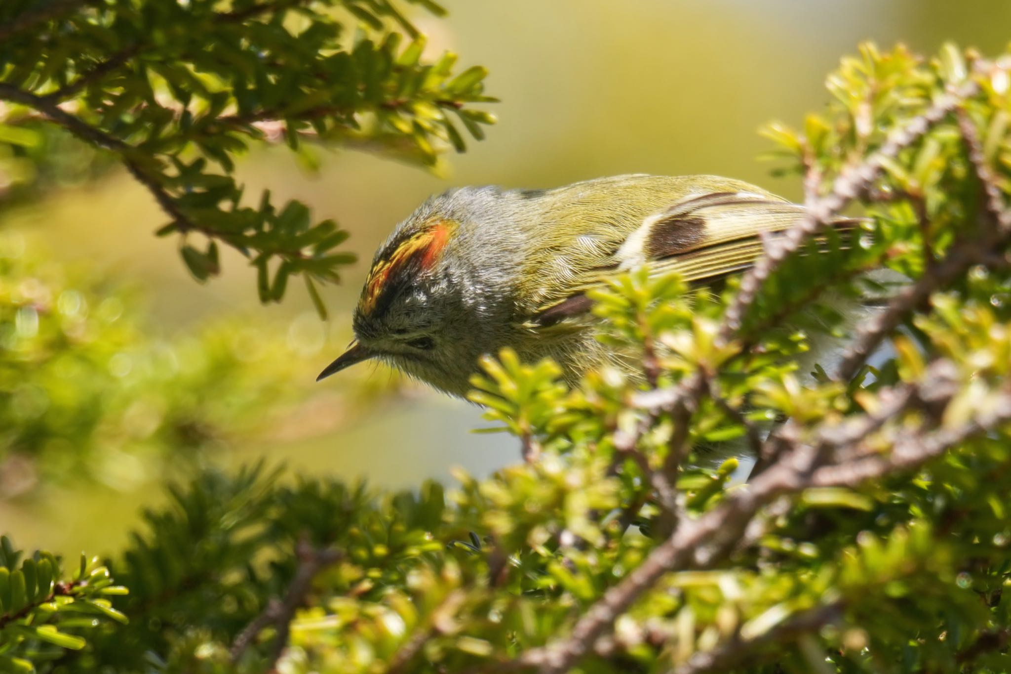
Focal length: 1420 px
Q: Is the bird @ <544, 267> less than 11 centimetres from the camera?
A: No.
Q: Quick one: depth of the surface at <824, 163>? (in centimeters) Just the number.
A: 13.5
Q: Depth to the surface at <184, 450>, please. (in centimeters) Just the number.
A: 20.1
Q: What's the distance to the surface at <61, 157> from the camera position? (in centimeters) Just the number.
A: 19.7
